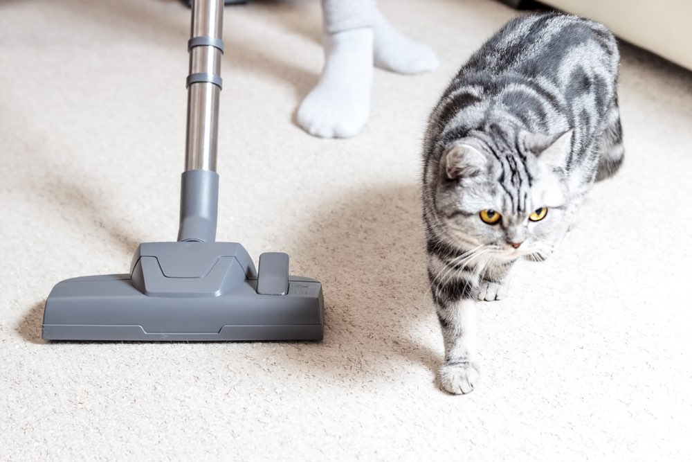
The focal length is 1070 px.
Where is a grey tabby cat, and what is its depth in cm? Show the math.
Pixel: (513, 165)
Edge pixels: (439, 378), (571, 18)
Apparent size = √((571 − 439)² + (378 − 18)²) = 383 px
Actual size ≈ 36.4 cm
Depth = focal length × actual size / apparent size = 1070 × 36.4 / 383 = 101.7 cm
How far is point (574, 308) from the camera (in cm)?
108.9
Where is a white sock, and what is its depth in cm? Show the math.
Pixel: (340, 86)
Edge pixels: (325, 136), (360, 28)
Apparent size = √((360 − 325)² + (136 − 28)²) = 114 px
Actual size ≈ 15.2 cm
Depth = focal length × actual size / apparent size = 1070 × 15.2 / 114 = 142.7 cm
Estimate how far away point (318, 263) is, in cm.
113.9
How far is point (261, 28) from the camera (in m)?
1.708
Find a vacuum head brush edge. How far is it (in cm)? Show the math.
Pixel: (188, 300)
Edge pixels: (47, 304), (321, 294)
Apparent size = √((321 − 47)² + (304 − 294)²) = 274 px
Actual size ≈ 25.8 cm
Depth = focal length × actual size / apparent size = 1070 × 25.8 / 274 = 100.8 cm
